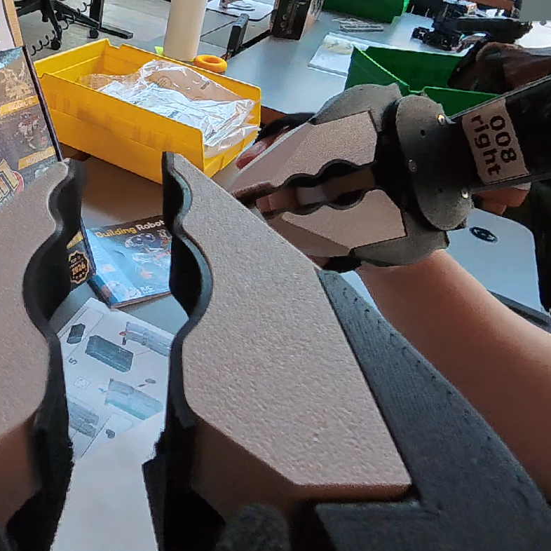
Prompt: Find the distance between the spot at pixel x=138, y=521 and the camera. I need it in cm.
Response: 36.4 cm

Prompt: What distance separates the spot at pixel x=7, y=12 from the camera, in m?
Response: 0.515 m

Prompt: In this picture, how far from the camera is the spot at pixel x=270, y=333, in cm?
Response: 8.7 cm

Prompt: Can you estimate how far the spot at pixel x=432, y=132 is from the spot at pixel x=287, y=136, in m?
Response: 0.094 m

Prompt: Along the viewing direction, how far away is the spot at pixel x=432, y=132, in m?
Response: 0.319 m

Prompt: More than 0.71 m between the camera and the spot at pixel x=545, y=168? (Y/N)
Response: N

